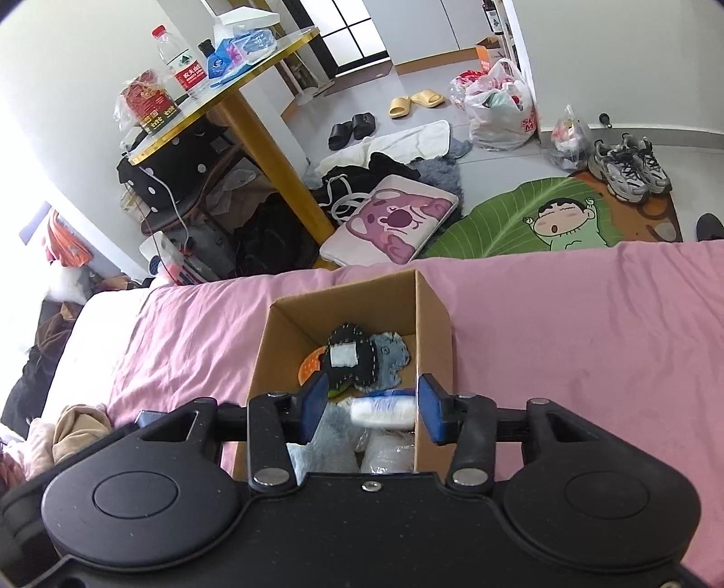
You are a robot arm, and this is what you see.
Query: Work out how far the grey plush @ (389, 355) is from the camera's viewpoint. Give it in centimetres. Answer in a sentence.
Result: Along the camera's viewing axis, the grey plush @ (389, 355) is 30.3 centimetres out.
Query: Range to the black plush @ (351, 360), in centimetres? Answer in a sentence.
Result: From where the picture was taken, the black plush @ (351, 360) is about 28.4 centimetres away.
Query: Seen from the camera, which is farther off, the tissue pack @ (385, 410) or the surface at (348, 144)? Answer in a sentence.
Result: Of the tissue pack @ (385, 410) and the surface at (348, 144), the one farther from the camera is the surface at (348, 144).
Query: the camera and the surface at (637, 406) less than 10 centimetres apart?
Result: No.
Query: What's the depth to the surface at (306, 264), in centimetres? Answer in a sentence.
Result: The estimated depth of the surface at (306, 264) from the camera is 104.2 centimetres.
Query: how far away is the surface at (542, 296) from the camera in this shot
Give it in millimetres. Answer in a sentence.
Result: The camera is separated from the surface at (542, 296) by 289 millimetres.
